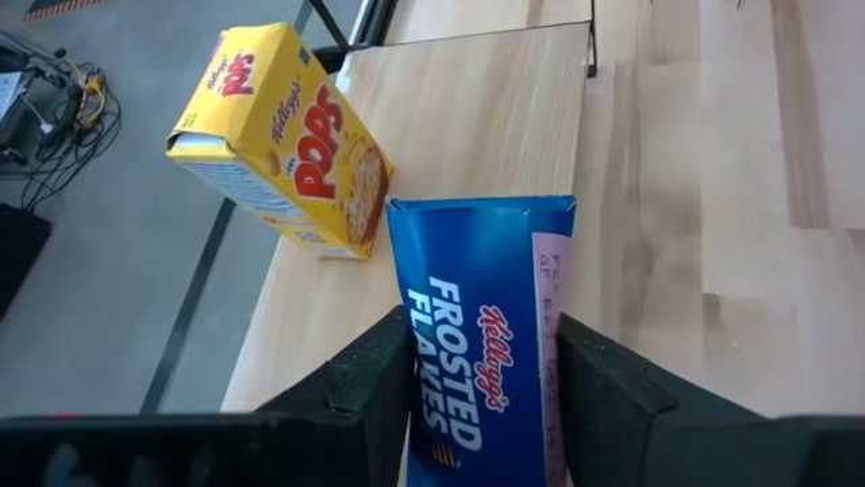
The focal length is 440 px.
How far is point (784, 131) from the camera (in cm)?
26.9
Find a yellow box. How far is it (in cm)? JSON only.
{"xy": [272, 137], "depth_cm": 19.6}
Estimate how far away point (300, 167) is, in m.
0.21
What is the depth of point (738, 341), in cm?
23.4
